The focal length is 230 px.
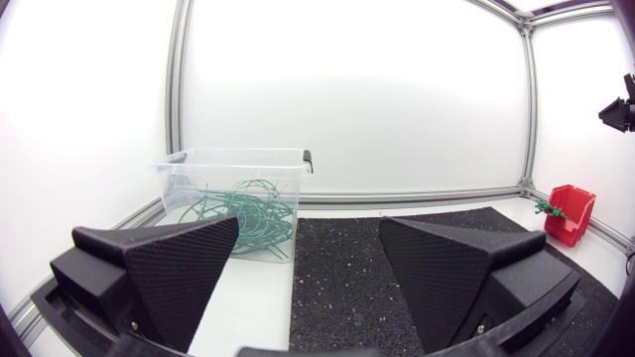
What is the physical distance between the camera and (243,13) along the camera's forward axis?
535 millimetres

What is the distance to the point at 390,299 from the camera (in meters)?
0.251

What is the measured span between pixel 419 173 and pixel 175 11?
0.907 metres

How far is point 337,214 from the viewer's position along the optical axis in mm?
567

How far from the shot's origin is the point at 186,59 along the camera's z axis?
55.5cm

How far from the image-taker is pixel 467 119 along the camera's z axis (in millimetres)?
610

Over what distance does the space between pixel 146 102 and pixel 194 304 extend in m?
0.576

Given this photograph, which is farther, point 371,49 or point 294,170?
point 371,49

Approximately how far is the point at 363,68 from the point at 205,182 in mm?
499

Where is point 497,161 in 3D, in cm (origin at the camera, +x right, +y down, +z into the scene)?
(72.7, -0.3, 64.0)

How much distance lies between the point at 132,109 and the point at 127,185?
17.8 cm

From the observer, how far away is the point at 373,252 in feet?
1.224

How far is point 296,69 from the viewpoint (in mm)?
576

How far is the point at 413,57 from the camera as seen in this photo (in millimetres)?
571

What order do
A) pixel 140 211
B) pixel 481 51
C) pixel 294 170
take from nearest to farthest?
1. pixel 294 170
2. pixel 140 211
3. pixel 481 51

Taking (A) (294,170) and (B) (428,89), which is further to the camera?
(B) (428,89)

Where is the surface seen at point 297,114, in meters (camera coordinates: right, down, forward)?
(-0.030, -0.128, 0.600)

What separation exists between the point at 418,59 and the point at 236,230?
27.18 inches

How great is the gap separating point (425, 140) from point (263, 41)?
55.6cm

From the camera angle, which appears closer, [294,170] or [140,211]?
[294,170]

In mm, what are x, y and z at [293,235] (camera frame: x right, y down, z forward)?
(-24, 119, 349)

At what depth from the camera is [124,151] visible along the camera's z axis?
0.381 meters

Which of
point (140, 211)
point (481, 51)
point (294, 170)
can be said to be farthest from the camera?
point (481, 51)
